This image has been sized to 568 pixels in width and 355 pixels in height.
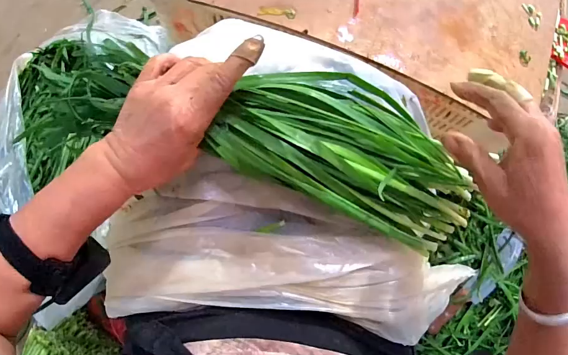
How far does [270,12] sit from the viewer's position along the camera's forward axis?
422 millimetres

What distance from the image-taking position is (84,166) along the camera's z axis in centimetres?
27.0

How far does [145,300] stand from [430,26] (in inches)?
17.54

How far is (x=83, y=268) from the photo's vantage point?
0.307 m

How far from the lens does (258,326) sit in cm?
33.1

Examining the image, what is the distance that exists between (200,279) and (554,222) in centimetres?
29.9

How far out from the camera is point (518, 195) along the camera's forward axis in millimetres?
217

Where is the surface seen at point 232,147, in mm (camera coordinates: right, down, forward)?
(-41, -24, 304)

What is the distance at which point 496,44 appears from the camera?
1.336 ft

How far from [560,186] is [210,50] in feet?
1.018

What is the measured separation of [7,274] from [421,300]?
1.298 ft

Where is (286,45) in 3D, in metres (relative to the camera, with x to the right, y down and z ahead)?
(0.002, -0.130, 0.357)

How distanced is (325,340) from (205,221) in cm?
16.0

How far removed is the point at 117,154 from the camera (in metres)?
0.277

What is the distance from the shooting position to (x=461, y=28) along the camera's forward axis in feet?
1.348

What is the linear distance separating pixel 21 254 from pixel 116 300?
0.144 metres

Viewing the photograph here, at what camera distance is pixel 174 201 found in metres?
0.361

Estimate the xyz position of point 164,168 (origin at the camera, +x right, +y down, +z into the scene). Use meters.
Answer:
(-0.093, -0.009, 0.287)
